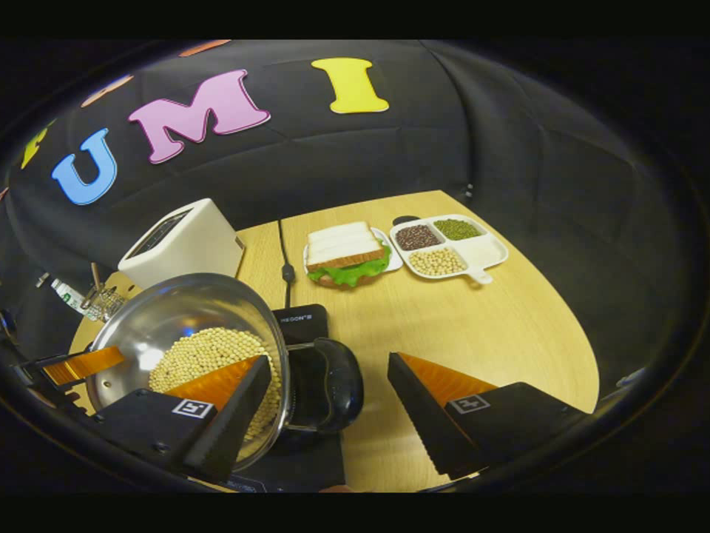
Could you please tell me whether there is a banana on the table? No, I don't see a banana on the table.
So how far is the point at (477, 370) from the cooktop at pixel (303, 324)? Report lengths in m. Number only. 0.173
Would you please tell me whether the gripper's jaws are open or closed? The gripper's jaws are open, with a wide gap between them.
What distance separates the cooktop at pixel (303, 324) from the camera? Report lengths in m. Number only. 0.198
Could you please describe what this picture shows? A two-jawed gripper is held over a wooden table with a metal pan of pale beans, a sandwich, a divided white tray of beans and a white box-shaped object, in front of a dark cloth backdrop with colorful letters.
